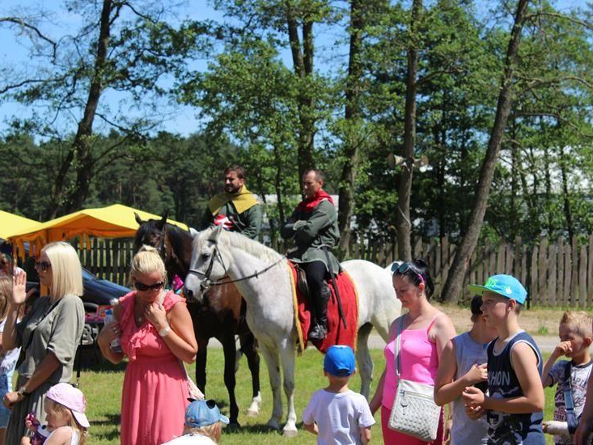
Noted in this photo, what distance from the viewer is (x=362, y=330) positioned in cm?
1078

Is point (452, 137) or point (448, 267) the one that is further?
point (452, 137)

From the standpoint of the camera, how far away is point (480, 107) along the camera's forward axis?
33.4 metres

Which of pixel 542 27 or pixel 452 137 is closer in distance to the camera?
pixel 542 27

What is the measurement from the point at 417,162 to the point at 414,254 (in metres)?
2.67

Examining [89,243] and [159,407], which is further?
[89,243]

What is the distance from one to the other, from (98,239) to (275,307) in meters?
14.8

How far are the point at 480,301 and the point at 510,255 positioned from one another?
17176 mm

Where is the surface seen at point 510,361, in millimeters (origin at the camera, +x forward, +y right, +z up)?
(4180, 1121, -728)

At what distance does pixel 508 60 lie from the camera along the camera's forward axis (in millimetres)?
21389

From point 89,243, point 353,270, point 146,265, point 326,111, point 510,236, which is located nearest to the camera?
point 146,265

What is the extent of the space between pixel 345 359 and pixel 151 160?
19043mm

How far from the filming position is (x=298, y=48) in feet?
69.4

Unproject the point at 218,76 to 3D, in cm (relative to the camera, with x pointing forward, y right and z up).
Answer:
(1943, -191, 356)

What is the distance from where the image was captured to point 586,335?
5771 mm

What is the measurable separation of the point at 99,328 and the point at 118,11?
12639 millimetres

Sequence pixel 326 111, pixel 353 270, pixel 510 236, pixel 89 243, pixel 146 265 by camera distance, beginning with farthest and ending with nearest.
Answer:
pixel 510 236
pixel 326 111
pixel 89 243
pixel 353 270
pixel 146 265

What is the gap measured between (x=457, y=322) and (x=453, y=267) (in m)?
3.22

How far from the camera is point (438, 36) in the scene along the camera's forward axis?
2000 cm

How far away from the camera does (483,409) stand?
4.27m

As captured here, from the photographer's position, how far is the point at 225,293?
32.2 feet

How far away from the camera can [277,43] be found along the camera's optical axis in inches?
803

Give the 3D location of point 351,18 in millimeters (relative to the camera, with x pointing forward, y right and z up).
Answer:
(20152, 1392, 5166)
